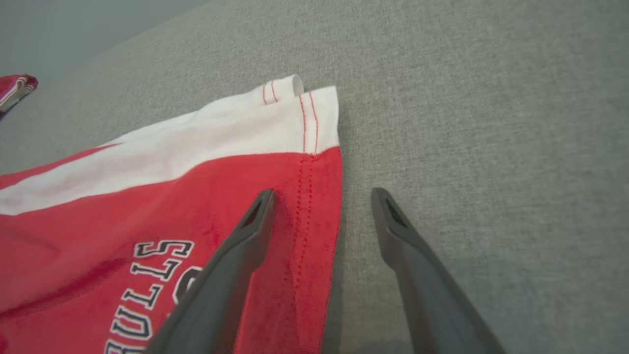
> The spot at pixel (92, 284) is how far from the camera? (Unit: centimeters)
Maybe 11.4 cm.
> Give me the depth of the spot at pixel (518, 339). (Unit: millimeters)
I'd say 73 mm.
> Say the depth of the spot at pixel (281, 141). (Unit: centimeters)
Looks like 11.3 cm.
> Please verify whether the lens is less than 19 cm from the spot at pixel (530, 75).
yes
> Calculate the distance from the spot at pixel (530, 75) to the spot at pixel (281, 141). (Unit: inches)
My estimate is 4.4 in.
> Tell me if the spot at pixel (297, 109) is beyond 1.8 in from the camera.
yes
